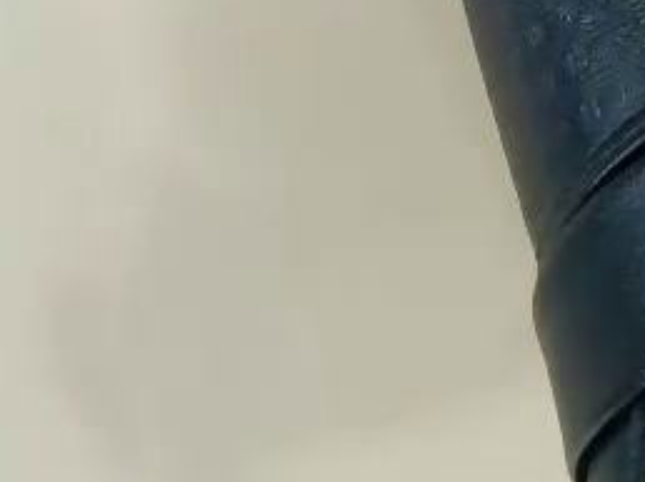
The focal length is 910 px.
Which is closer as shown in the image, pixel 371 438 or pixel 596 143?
pixel 596 143

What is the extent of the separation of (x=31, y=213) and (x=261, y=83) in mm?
119

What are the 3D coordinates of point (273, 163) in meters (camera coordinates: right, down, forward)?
(-0.020, -0.032, 0.373)

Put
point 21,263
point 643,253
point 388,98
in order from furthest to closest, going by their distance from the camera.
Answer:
point 21,263 > point 388,98 > point 643,253

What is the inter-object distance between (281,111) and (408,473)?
0.177 m

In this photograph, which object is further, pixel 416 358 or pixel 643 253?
pixel 416 358

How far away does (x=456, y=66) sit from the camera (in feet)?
1.152

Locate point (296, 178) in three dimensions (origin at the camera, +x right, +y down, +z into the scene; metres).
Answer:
(-0.011, -0.026, 0.374)

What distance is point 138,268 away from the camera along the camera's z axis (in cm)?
39.4

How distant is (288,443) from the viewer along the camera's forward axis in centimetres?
41.4

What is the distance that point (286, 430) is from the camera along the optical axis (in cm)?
41.3

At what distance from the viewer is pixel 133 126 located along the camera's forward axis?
1.228 ft

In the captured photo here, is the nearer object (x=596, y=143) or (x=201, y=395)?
(x=596, y=143)

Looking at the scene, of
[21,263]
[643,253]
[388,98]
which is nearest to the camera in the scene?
[643,253]

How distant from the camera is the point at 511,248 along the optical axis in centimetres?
37.3

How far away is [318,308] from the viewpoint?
15.40 inches

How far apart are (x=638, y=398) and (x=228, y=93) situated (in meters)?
0.295

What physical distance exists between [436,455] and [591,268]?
32.4 centimetres

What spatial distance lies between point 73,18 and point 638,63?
307mm

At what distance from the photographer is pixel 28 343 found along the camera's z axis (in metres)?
0.413

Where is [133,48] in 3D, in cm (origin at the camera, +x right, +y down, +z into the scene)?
(-7.8, -7.9, 36.3)

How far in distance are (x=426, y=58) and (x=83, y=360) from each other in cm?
20.6

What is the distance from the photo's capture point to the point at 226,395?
41.0cm
